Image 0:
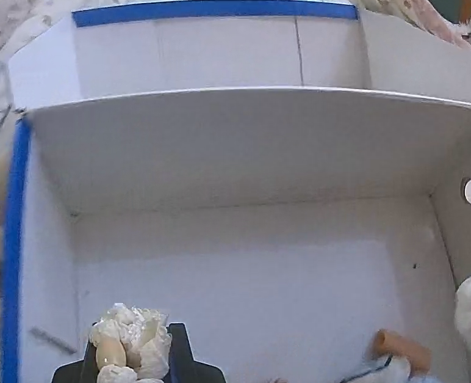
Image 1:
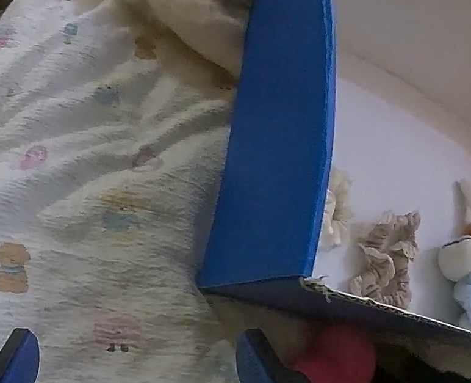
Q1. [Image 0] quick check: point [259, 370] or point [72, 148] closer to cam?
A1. Point [72, 148]

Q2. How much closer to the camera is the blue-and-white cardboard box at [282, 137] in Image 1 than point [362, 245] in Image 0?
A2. 15.2 cm

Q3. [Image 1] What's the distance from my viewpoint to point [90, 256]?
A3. ~18.3 cm

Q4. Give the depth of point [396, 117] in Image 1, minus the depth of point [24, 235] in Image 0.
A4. 14.7 cm

